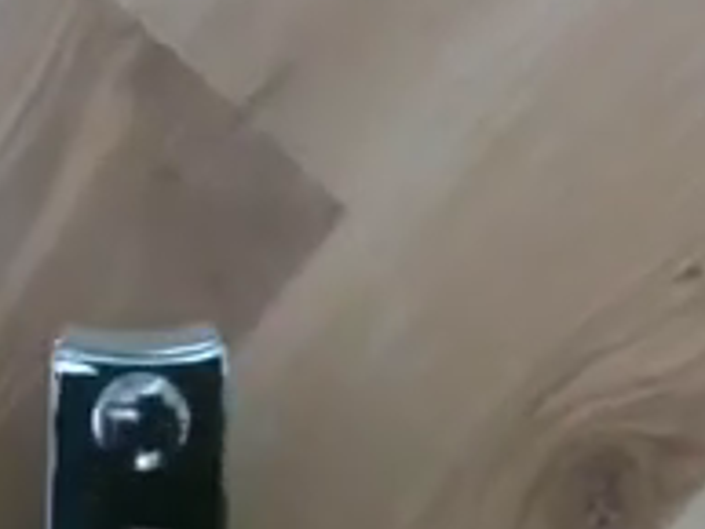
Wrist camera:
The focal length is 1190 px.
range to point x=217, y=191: 112 millimetres.
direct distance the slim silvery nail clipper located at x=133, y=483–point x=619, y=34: 63 millimetres.
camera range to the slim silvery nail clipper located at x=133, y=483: 99 millimetres.
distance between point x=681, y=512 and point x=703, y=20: 47 millimetres.
